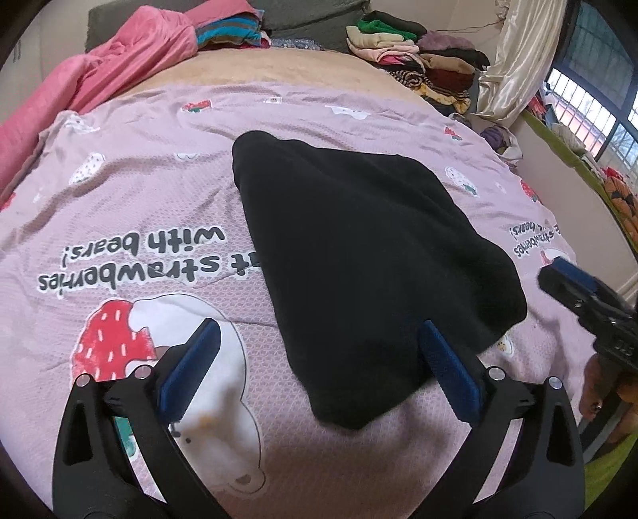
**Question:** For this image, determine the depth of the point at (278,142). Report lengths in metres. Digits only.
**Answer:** 0.213

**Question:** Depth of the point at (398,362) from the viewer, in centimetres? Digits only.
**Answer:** 11.6

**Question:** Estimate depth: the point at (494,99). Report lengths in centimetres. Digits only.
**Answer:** 111.5

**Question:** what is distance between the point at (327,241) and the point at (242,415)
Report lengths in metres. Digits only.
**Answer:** 0.123

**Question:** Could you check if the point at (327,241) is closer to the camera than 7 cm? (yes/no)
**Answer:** No.

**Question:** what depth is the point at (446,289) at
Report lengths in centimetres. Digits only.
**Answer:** 14.7

